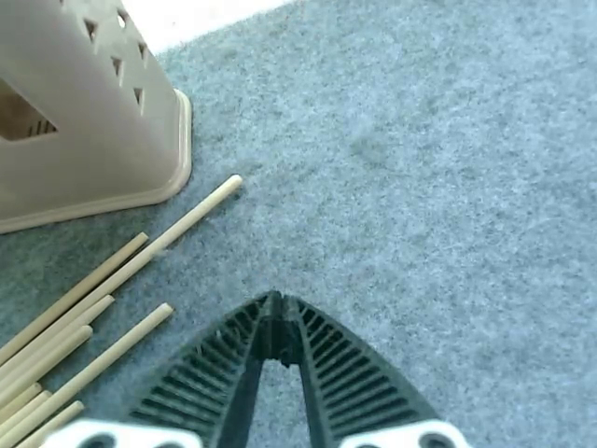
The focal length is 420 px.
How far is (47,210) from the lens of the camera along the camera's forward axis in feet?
0.676

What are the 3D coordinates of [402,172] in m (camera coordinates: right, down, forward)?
(0.043, -0.024, 0.195)

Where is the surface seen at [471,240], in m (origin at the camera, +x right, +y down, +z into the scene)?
(0.068, 0.007, 0.176)

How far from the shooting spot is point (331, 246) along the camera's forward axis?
0.184m

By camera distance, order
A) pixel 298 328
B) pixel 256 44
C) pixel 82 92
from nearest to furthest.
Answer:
pixel 298 328
pixel 82 92
pixel 256 44

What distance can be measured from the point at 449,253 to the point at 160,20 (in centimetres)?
23.0

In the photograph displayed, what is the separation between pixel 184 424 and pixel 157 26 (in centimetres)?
26.1

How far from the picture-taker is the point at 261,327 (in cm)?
10.7

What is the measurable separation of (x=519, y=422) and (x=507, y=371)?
17 millimetres

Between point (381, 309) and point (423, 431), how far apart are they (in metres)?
0.095

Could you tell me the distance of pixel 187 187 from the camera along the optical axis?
8.24 inches

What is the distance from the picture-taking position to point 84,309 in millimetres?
185

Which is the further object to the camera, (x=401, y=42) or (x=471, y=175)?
(x=401, y=42)

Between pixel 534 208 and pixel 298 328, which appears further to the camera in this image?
pixel 534 208

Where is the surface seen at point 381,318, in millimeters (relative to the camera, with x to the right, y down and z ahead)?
(29, 38, 167)

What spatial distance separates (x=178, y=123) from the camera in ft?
0.706

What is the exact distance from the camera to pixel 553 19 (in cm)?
22.1

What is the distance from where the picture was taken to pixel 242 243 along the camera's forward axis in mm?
191

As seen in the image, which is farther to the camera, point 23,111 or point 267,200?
point 267,200

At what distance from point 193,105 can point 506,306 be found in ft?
0.605

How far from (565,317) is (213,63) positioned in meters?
0.218

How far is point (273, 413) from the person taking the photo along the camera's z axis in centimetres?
15.8

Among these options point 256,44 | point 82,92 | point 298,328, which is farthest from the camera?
point 256,44
